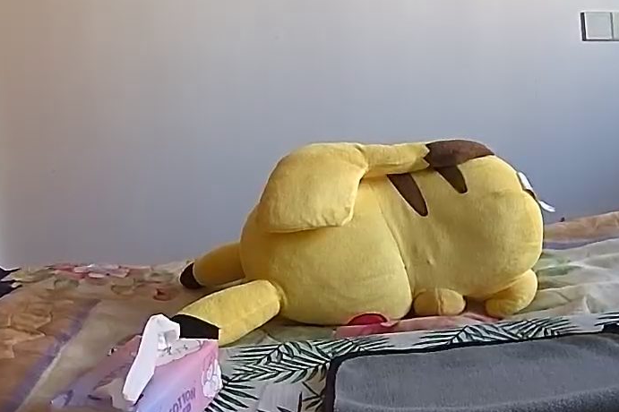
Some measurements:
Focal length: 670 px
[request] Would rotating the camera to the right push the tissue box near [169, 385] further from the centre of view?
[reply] yes
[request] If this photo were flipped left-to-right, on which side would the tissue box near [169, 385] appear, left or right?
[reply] right
